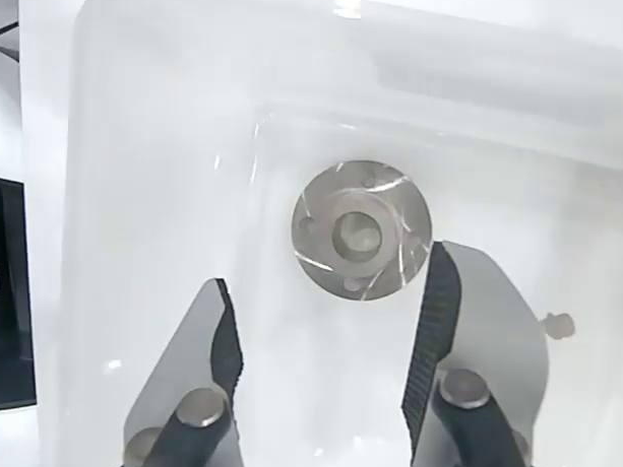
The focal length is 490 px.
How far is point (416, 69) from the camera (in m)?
0.19
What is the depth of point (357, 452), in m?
0.23
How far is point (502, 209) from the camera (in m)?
0.20
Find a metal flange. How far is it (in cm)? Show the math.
Location: (363, 230)
Edge pixels: (292, 230), (431, 230)
Size in pixels = 431 - 292 = 139 px
Actual size ≈ 5.7 cm
Distance = focal length * actual size / size in pixels = 490 * 5.7 / 139 = 20.1 cm
